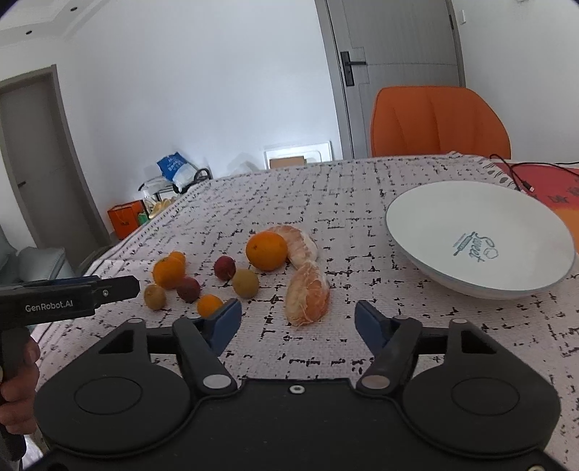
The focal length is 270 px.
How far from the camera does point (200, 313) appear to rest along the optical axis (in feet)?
0.735

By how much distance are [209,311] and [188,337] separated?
15.4cm

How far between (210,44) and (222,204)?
5.491 feet

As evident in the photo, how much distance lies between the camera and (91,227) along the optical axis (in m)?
2.164

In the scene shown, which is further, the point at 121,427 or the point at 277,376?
the point at 277,376

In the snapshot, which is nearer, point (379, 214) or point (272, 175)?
point (379, 214)

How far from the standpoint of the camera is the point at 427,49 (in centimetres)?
122.3

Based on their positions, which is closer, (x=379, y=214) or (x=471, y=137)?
(x=379, y=214)

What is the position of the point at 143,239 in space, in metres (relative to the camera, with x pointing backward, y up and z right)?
(-0.415, 0.001, -0.267)

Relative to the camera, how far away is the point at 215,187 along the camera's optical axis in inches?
22.97

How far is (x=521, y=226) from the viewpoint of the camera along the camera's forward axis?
0.227 metres

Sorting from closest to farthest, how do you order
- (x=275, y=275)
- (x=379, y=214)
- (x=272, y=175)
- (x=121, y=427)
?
(x=121, y=427) → (x=275, y=275) → (x=379, y=214) → (x=272, y=175)

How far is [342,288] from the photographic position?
0.777ft

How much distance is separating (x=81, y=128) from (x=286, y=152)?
214.6 centimetres

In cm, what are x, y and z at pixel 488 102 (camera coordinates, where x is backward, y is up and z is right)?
(-106.1, 74.9, 104.3)

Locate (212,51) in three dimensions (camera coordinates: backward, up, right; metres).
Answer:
(-1.469, 1.291, -0.581)

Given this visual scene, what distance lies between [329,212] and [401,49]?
5.124 feet

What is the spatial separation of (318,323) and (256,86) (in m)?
1.768

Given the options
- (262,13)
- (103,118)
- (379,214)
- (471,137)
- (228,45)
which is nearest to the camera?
(379,214)

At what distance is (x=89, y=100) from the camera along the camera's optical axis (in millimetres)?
1732

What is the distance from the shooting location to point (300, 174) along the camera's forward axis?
533 millimetres

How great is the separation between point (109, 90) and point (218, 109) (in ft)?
3.797

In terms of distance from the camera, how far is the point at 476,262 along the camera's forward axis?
0.217 meters
